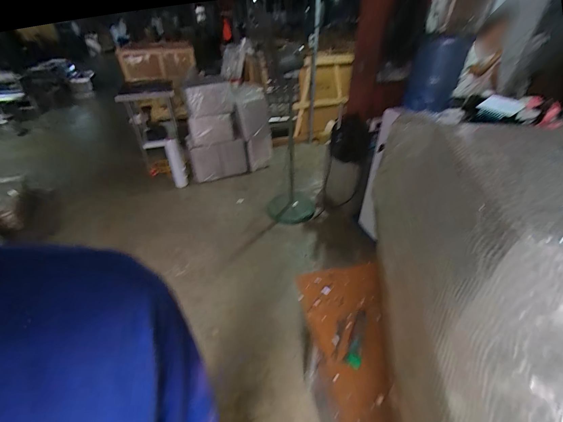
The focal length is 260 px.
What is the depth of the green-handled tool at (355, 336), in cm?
68.4
